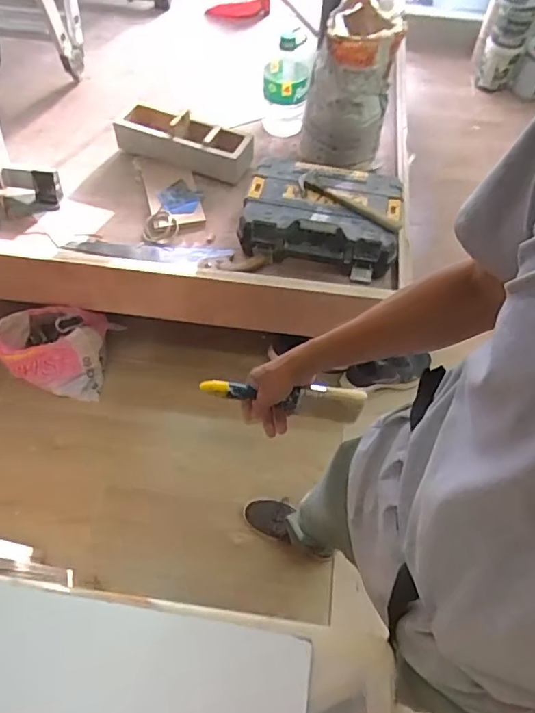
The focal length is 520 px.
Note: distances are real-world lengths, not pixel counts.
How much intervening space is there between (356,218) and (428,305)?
84.1 cm

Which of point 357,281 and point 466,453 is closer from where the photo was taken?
point 466,453

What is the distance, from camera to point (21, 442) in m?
1.430

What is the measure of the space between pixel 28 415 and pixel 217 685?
1.181m

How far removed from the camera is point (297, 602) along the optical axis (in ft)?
4.268

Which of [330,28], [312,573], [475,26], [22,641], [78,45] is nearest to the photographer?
[22,641]

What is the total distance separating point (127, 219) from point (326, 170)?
1.824ft

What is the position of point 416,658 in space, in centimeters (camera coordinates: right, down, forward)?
(14.0, 28.4, 48.4)

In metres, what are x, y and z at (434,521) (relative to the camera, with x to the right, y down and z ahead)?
(0.119, 0.117, 0.366)

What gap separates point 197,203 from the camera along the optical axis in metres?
1.436

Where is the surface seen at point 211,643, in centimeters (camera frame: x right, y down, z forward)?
(-5.6, 28.7, 51.5)

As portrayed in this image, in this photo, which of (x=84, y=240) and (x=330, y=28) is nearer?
(x=330, y=28)

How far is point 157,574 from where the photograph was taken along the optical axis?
128.0 cm

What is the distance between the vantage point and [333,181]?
4.447 ft

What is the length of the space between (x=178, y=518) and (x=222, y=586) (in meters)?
0.203

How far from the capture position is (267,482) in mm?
1404

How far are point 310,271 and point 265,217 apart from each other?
0.178 metres

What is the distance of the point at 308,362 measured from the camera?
0.632 metres

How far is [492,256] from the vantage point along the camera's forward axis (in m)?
0.386

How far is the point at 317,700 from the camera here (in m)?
0.501

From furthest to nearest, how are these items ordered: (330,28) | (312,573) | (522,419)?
(312,573), (330,28), (522,419)

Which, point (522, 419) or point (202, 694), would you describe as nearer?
point (522, 419)

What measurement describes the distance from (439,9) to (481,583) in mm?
2653
